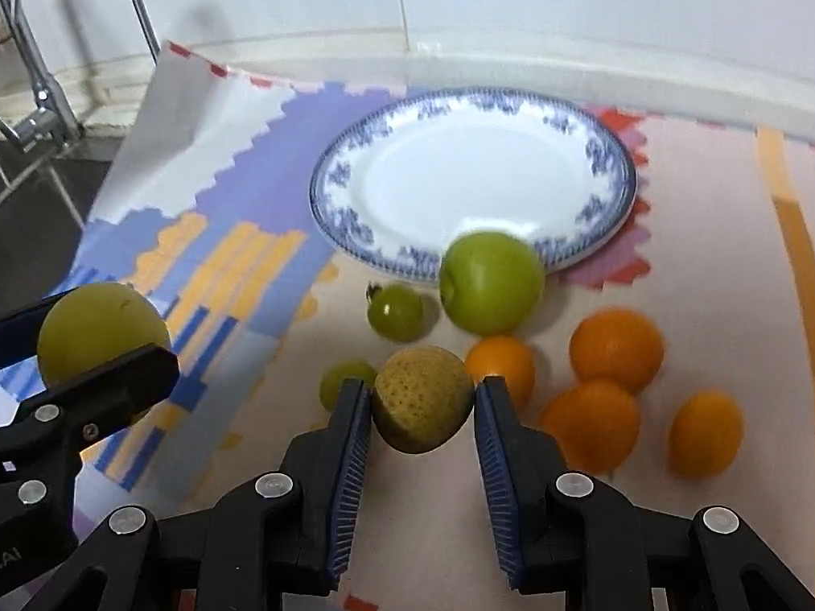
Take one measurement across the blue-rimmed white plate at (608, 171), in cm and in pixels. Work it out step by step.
Real size ≈ 21.9 cm
Opposite edges: (308, 197), (635, 169)
Size in the image = sqrt((635 - 308)^2 + (197 - 169)^2) = 328 px
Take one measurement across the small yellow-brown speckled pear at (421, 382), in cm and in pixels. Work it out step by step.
Real size ≈ 2.6 cm
Opposite edges: (418, 345), (429, 450)
Size in the image = sqrt((429 - 418)^2 + (450 - 345)^2) = 106 px
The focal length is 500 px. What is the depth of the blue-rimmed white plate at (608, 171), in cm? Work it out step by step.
Distance = focal length * real size / size in the image = 500 * 21.9 / 328 = 33.4 cm
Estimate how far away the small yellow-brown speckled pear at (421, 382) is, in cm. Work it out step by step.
Distance = focal length * real size / size in the image = 500 * 2.6 / 106 = 12.3 cm
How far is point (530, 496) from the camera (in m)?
0.074
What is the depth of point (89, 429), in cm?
10.1
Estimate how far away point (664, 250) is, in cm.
27.0
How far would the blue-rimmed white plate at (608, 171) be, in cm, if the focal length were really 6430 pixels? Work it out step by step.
Distance = focal length * real size / size in the image = 6430 * 21.9 / 328 = 429.3 cm
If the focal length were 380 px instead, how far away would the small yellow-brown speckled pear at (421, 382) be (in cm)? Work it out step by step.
Distance = focal length * real size / size in the image = 380 * 2.6 / 106 = 9.3 cm
